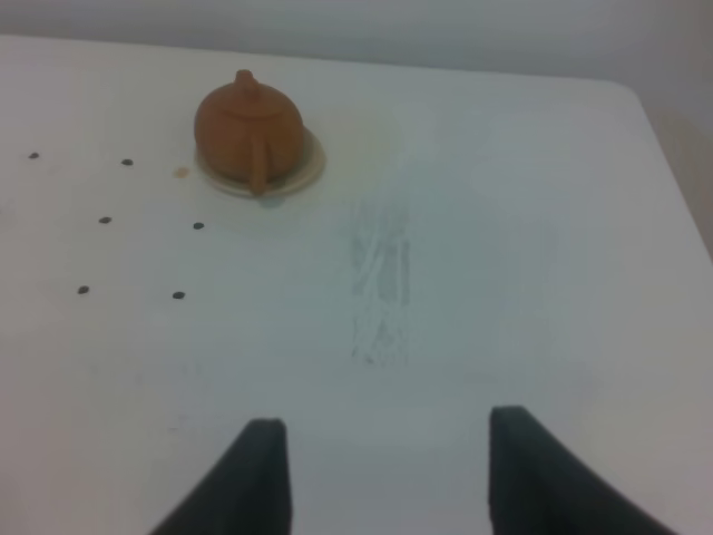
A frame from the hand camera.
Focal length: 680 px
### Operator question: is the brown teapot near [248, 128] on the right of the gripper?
No.

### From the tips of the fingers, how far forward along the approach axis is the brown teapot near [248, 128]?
43.2 centimeters.

